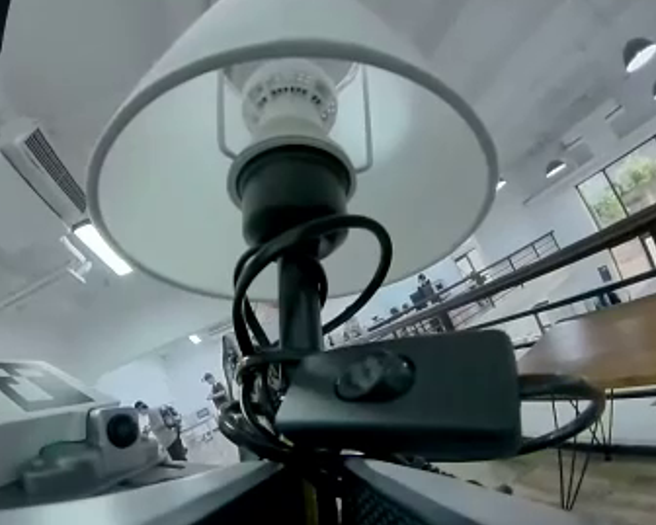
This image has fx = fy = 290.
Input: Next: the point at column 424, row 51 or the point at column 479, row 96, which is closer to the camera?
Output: It looks like the point at column 424, row 51 is nearer.
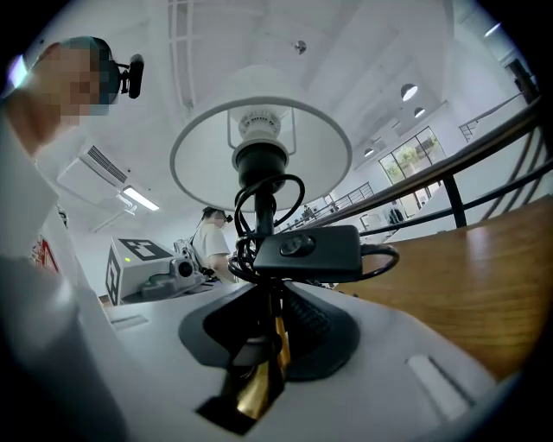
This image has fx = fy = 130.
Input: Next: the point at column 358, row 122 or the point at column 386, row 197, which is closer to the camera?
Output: It looks like the point at column 386, row 197 is nearer.
